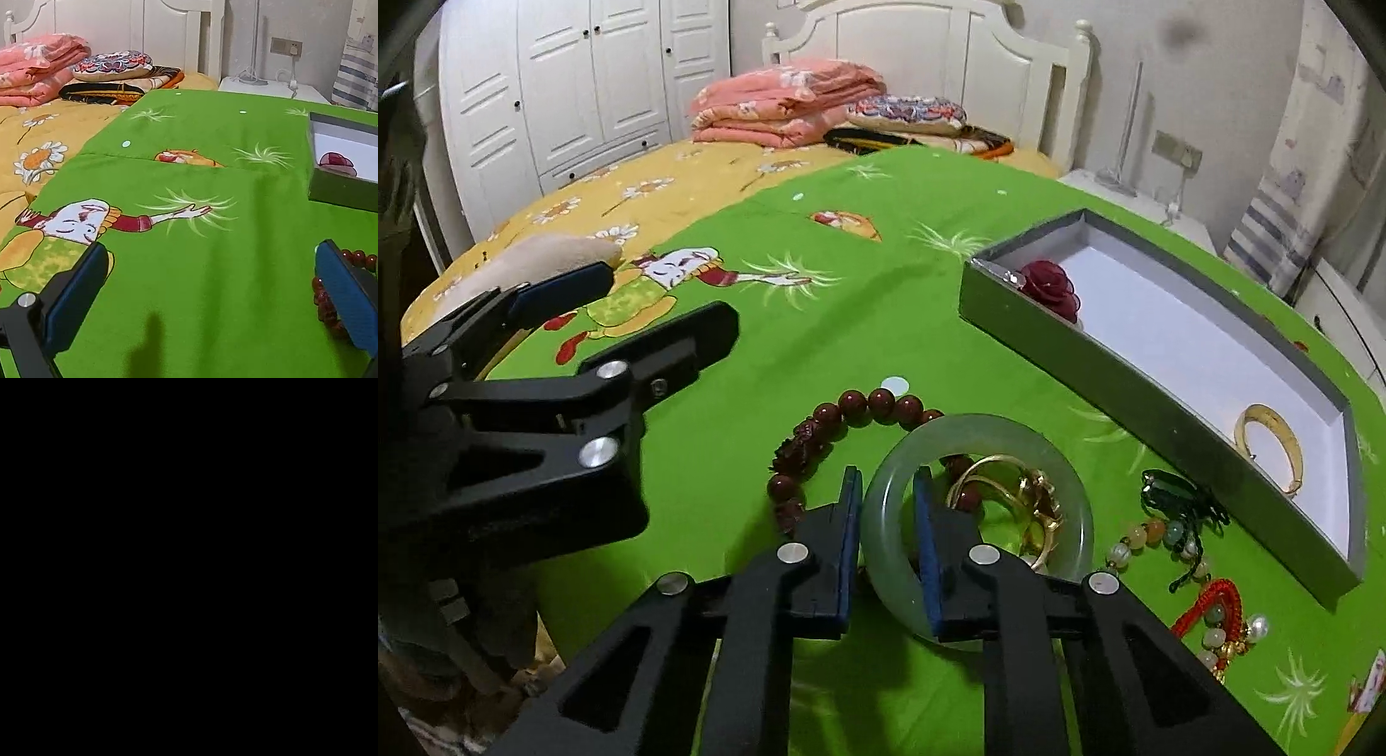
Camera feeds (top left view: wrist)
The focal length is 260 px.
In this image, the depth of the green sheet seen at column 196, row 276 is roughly 167 millimetres.
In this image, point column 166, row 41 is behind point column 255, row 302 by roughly 1145 millimetres.
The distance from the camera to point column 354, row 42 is 895 millimetres.
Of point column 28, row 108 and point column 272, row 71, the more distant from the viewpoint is point column 272, row 71.
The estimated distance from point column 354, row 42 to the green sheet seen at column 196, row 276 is 1265 millimetres.
